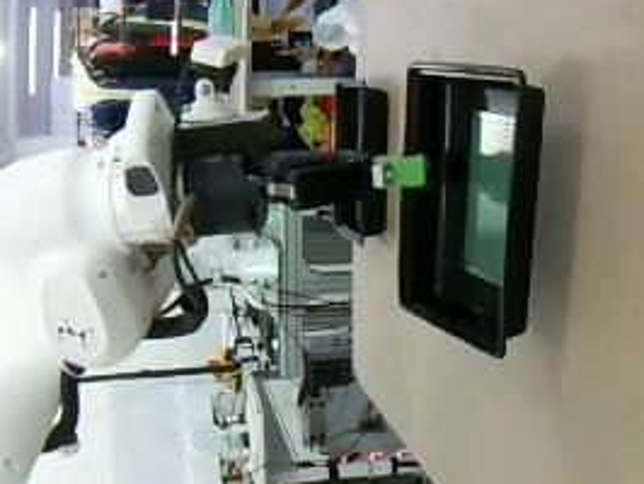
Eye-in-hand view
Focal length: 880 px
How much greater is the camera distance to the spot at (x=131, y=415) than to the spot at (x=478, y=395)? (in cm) 217.7 centimetres.
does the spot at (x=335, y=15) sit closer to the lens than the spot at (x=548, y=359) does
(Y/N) N.
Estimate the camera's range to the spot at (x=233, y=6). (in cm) 235.3 centimetres.
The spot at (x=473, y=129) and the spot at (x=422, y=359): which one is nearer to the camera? The spot at (x=473, y=129).
